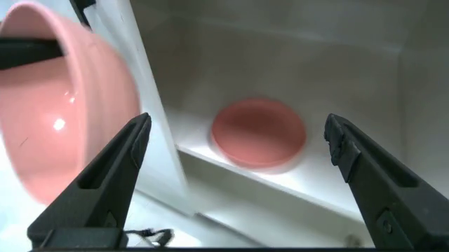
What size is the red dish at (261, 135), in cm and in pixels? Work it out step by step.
Real size ≈ 16.0 cm
Edges: (210, 135), (306, 135)
Apparent size = 306 - 210 = 96 px
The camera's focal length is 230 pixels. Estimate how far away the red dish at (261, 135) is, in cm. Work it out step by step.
Depth = focal length × real size / apparent size = 230 × 16.0 / 96 = 38.3 cm
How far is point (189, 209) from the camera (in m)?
0.588
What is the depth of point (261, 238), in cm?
55.8
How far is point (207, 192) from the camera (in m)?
0.644
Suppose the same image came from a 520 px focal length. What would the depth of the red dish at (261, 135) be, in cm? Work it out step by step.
Depth = focal length × real size / apparent size = 520 × 16.0 / 96 = 86.7 cm
